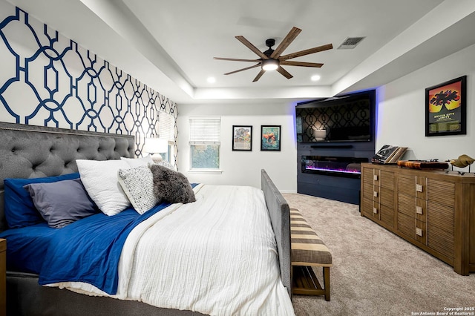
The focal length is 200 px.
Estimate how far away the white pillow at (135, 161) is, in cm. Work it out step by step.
Opposite edges: (121, 160), (152, 159)
Actual span ≈ 37.1 cm
Span in pixels = √((152 − 121)² + (160 − 159)²) = 31 px
Depth = focal length × actual span ÷ span in pixels = 200 × 37.1 ÷ 31 = 239.4 cm
